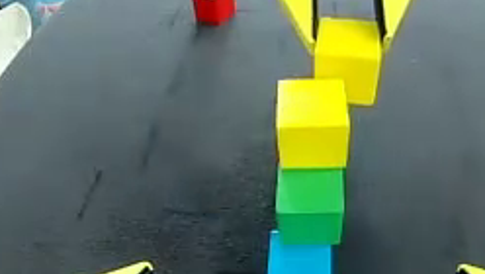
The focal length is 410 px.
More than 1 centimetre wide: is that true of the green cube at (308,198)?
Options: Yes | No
Yes
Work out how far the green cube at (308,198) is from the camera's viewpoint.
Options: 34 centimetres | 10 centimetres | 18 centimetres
18 centimetres
